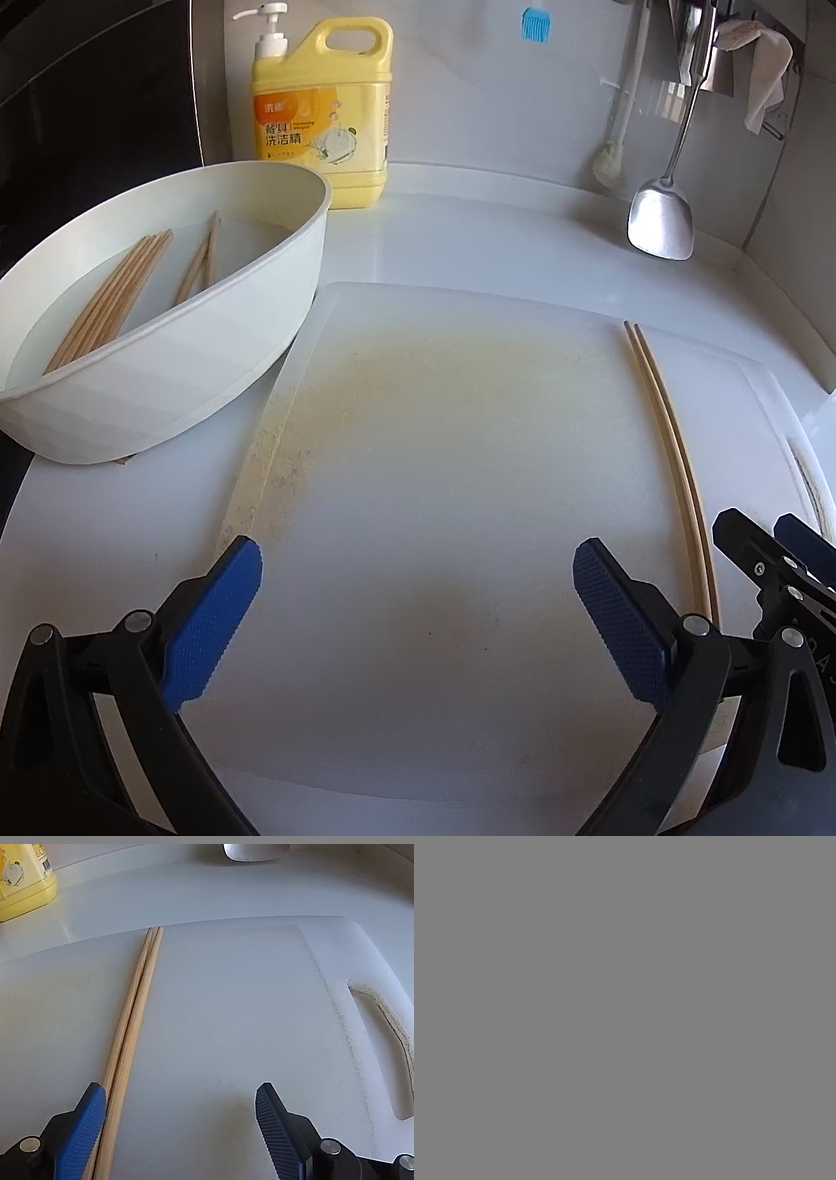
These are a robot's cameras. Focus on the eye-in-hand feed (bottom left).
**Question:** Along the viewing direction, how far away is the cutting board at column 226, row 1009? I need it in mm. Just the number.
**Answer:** 167

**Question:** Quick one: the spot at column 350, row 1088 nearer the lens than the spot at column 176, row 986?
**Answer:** yes

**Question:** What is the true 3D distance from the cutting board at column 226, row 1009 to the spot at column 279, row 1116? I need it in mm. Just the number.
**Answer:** 87

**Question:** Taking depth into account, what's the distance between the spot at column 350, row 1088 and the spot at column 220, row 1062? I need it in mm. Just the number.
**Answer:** 68

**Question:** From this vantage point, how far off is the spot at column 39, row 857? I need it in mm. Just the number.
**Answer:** 336

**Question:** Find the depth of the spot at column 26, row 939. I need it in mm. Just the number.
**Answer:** 304

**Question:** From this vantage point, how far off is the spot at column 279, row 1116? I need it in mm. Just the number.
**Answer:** 89

